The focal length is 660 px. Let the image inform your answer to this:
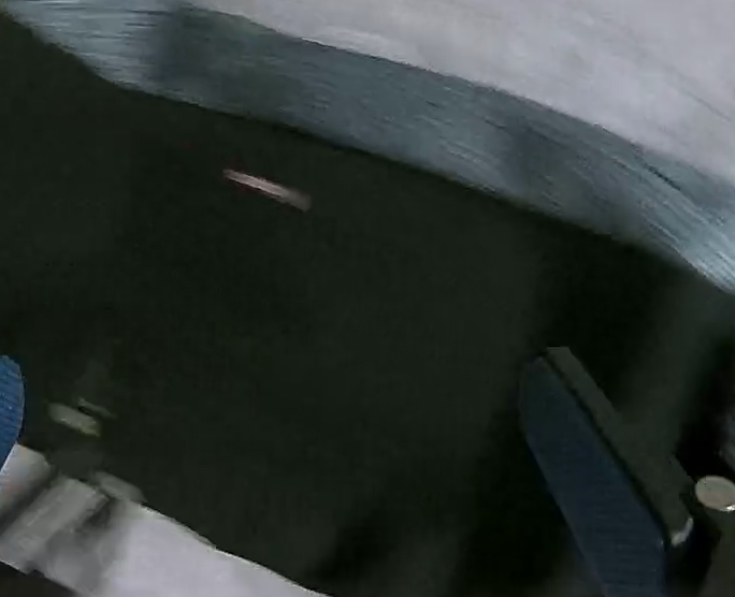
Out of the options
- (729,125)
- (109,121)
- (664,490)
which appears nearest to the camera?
(664,490)

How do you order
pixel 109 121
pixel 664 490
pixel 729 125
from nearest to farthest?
pixel 664 490 → pixel 729 125 → pixel 109 121

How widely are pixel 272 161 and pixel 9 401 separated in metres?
0.15

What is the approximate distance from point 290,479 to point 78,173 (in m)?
0.15

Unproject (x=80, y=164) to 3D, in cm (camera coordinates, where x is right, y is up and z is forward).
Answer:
(-11.7, 5.2, 24.8)

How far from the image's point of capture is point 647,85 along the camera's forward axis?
0.21 m

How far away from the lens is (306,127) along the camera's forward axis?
0.22 m

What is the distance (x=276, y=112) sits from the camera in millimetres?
223

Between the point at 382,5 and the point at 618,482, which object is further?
the point at 382,5

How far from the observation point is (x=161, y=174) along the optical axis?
24.2cm

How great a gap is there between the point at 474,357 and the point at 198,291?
0.10m

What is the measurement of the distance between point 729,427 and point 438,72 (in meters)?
0.16

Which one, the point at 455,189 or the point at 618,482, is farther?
the point at 455,189

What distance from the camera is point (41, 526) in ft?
0.62

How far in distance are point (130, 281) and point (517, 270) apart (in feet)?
0.48

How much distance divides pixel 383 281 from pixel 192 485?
0.11 meters

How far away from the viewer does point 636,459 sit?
86mm

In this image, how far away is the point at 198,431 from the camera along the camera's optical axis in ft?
0.81

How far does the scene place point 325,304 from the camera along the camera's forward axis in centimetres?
22.9

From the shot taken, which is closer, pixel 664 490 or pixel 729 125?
pixel 664 490

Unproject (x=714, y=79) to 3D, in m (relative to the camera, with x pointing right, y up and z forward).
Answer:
(0.123, 0.069, 0.199)

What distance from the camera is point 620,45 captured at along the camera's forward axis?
206mm

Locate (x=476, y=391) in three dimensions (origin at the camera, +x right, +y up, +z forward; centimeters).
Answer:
(3.7, -3.2, 22.1)
